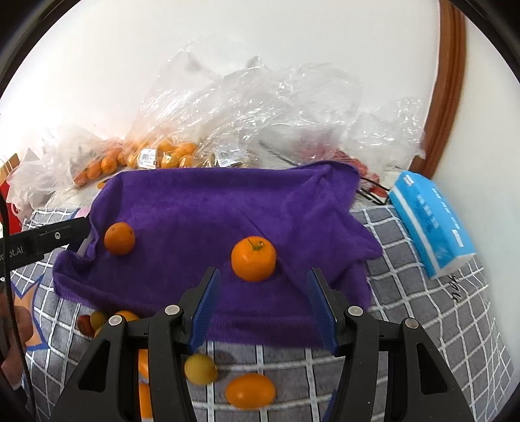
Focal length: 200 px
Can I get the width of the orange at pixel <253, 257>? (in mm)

41

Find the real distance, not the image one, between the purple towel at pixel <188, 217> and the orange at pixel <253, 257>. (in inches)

4.7

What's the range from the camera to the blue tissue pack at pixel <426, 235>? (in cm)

19.4

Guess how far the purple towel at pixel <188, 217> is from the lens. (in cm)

24.5

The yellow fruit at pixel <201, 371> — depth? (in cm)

11.3

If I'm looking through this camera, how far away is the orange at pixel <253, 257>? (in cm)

17.1

